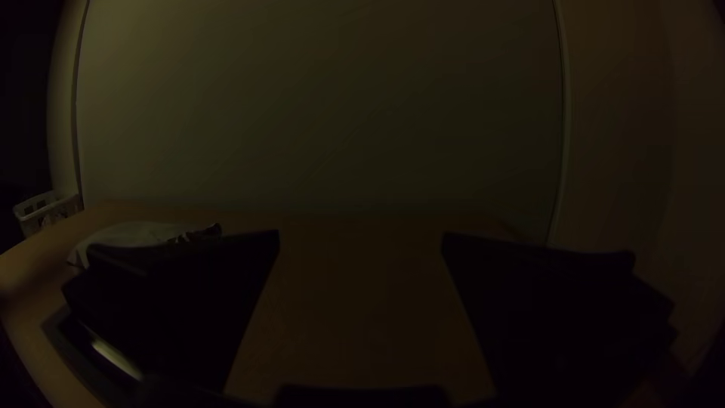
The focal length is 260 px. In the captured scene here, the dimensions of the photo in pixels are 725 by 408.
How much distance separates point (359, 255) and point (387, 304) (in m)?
0.125

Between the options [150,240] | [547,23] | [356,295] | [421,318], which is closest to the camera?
[421,318]

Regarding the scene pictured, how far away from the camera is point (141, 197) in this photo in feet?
2.026

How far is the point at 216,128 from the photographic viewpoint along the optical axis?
56.7 cm

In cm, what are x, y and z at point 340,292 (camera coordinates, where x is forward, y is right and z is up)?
(29.8, -2.5, -14.9)

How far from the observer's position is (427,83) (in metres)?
0.534

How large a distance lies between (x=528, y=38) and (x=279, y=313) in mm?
761

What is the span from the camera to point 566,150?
55.3 cm

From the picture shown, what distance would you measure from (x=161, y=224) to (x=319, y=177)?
400 millimetres

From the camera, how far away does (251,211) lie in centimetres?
61.2

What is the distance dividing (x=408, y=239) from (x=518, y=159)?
369 mm

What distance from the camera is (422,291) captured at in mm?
295

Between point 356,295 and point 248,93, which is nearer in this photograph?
point 356,295

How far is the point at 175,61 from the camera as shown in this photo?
20.74 inches

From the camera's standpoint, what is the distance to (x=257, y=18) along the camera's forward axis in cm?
50.4

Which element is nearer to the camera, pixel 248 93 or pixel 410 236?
pixel 410 236

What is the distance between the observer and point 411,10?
1.621ft

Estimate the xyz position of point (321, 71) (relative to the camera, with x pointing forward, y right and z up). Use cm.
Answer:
(53.4, -8.7, 22.1)

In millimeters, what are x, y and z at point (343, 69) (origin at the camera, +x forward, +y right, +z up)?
(532, -39, 224)

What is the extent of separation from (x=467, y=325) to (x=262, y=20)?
68.6 cm

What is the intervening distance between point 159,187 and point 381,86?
27.28 inches

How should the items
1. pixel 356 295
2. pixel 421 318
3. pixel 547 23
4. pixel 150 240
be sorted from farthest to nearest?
pixel 547 23, pixel 150 240, pixel 356 295, pixel 421 318

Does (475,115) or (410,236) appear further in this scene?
(475,115)
